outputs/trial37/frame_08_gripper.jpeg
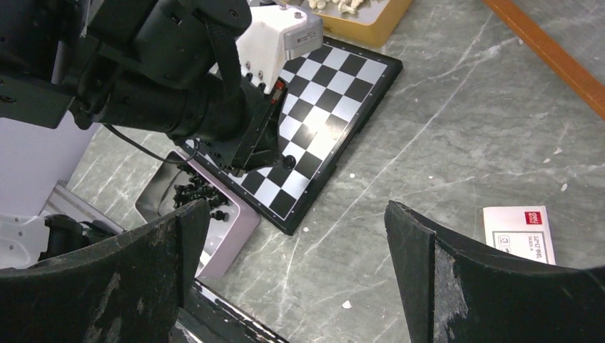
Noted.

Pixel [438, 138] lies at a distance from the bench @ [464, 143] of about 3 cm.
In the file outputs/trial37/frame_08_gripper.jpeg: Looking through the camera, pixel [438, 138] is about 38 cm away.
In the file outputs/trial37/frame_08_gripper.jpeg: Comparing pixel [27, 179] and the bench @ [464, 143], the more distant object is pixel [27, 179].
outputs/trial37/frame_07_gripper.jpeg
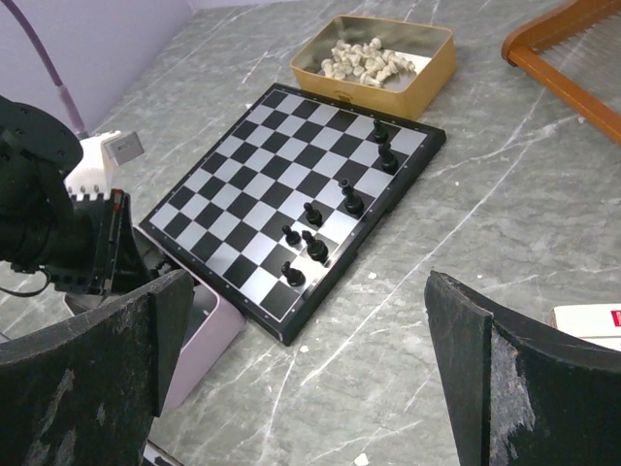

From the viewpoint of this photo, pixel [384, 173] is 45 cm away.
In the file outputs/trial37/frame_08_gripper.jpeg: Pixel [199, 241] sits 14 cm from the camera.
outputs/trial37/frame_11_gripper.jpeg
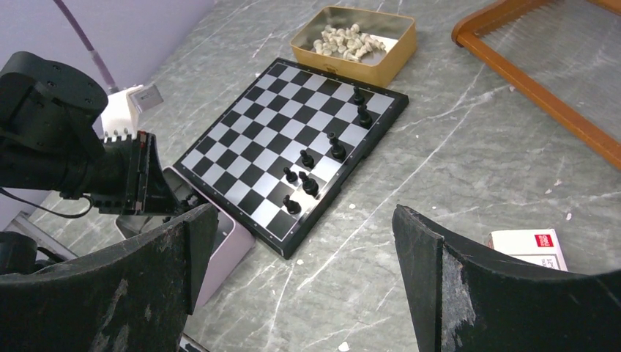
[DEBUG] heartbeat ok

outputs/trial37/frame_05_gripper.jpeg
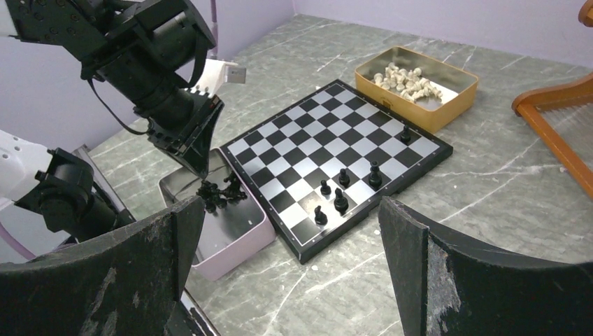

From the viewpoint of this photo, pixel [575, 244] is 34 cm away.
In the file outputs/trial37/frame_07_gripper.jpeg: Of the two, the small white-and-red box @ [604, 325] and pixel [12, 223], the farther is pixel [12, 223].
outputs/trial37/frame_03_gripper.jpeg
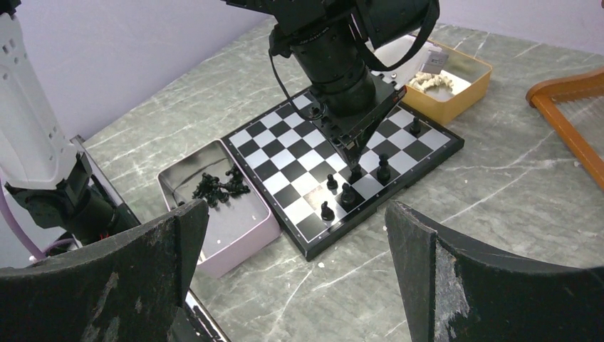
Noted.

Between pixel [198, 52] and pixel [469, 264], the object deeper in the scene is pixel [198, 52].
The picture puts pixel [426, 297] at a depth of 10 cm.
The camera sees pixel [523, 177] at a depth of 40 cm.
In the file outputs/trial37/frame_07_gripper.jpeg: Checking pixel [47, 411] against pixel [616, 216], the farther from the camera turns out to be pixel [616, 216].
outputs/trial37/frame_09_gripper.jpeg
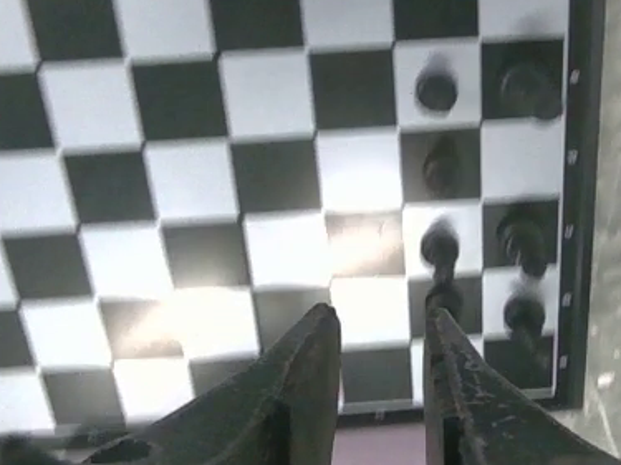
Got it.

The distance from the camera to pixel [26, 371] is 32 cm.
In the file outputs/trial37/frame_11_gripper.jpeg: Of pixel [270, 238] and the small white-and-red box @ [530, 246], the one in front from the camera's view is the small white-and-red box @ [530, 246].
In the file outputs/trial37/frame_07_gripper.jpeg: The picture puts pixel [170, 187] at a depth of 60 cm.
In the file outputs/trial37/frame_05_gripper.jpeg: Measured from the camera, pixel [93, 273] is 7 cm away.
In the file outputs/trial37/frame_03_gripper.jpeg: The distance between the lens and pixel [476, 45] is 59 cm.
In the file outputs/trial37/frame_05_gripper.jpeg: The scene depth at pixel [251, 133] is 57 cm.
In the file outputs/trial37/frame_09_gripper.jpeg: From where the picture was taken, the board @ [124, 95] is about 27 cm away.
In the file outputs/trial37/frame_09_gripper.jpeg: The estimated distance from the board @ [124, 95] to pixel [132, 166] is 3 cm.
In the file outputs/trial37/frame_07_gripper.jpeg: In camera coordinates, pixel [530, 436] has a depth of 7 cm.
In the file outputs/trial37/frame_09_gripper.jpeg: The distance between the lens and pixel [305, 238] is 29 cm.
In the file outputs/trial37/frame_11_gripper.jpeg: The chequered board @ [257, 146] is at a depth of 49 cm.
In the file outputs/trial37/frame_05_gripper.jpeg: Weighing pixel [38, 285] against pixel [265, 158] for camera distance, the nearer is pixel [38, 285].
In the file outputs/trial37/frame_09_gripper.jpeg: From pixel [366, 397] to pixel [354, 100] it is 13 cm.
